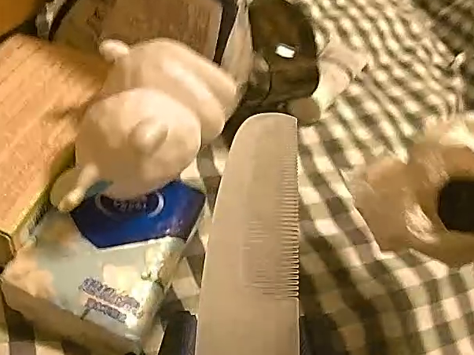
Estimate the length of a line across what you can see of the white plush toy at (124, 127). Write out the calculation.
True span ≈ 4.1 cm
Opposite edges: (84, 114), (196, 152)
Span in the image = sqrt((196 - 84)^2 + (152 - 114)^2) = 118 px
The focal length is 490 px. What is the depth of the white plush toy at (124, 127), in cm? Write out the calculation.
Distance from the camera = focal length * true span / span in the image = 490 * 4.1 / 118 = 17.0 cm
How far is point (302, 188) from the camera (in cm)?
23.2
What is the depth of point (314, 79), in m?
0.243
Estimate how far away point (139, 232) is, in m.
0.166
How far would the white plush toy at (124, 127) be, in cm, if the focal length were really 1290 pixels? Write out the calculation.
Distance from the camera = focal length * true span / span in the image = 1290 * 4.1 / 118 = 44.8 cm
